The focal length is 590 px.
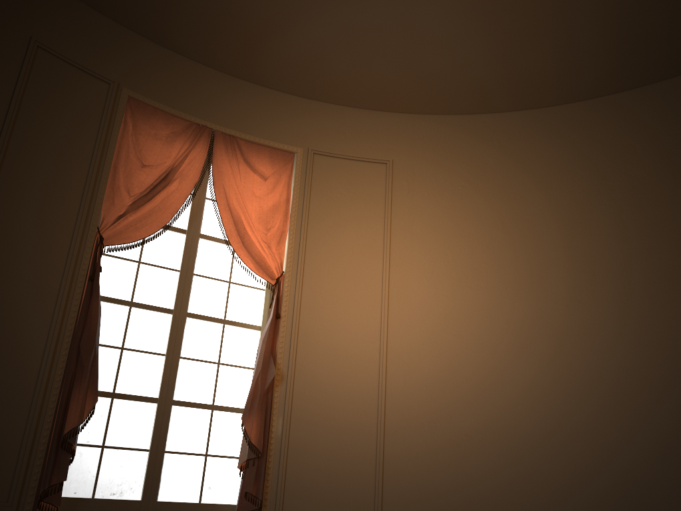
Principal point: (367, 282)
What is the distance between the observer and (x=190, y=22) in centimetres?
423

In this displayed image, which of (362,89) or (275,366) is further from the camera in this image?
(362,89)

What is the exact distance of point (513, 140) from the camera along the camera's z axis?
491cm

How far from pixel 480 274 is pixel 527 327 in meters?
0.54

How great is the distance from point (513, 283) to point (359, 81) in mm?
2018

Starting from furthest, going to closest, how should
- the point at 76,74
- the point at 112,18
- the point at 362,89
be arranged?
the point at 362,89 > the point at 112,18 > the point at 76,74

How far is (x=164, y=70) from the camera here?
4419mm

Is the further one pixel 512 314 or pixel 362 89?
pixel 362 89

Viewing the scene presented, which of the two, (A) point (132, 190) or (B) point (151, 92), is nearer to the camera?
(A) point (132, 190)

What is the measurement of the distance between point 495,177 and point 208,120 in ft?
7.58

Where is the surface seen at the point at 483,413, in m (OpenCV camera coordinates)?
(0.81, 0.92, 4.15)

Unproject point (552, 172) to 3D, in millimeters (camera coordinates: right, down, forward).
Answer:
(1474, -879, 4709)

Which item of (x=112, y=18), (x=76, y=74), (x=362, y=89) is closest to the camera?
(x=76, y=74)

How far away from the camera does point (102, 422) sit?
3718 mm

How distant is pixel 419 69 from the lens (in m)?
4.58

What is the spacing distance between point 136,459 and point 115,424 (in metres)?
0.26

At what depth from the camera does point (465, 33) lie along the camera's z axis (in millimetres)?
4219

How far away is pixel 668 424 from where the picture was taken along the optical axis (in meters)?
3.78

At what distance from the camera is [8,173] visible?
349 centimetres

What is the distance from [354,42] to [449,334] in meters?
2.27

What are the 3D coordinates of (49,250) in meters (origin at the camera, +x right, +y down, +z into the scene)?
(-1.93, -0.20, 3.57)

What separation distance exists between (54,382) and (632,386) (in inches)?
143

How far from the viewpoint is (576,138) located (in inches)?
187
